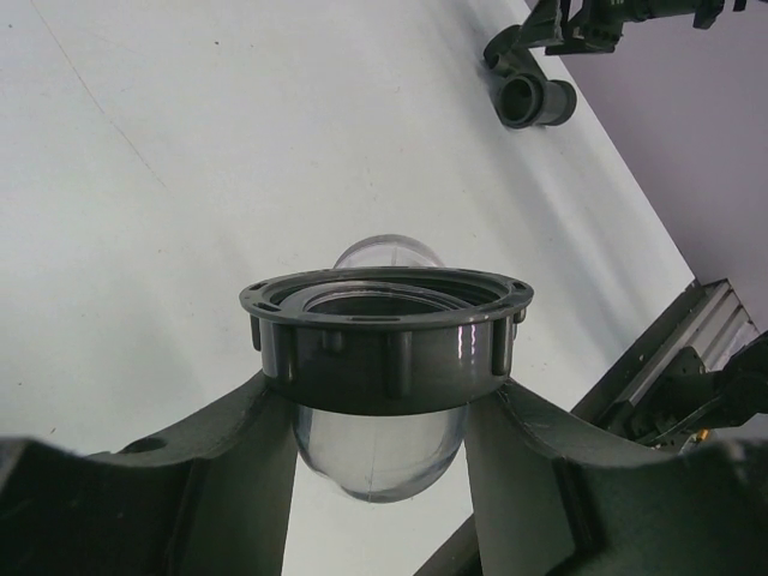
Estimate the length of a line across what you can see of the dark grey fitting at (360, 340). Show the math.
Real size: about 6.0 cm
Opposite edges: (253, 340), (513, 340)
Size in the image = 513 - 253 = 260 px
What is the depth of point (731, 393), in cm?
47.9
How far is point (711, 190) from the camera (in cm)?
72.1
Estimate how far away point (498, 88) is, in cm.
62.3
